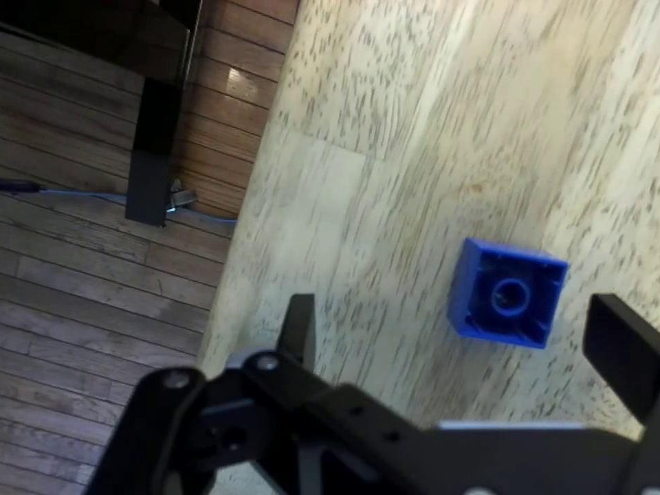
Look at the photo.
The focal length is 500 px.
The surface at <496, 247> and the surface at <82, 128> are one hundred twelve centimetres apart.
The surface at <131, 313> and the surface at <216, 159> are forty-two centimetres apart.
The surface at <497, 277> and the surface at <249, 165> are ninety-nine centimetres apart.
The camera sees the surface at <282, 71> at a depth of eighteen centimetres.
The camera depth at the surface at <216, 159> is one hundred eleven centimetres.
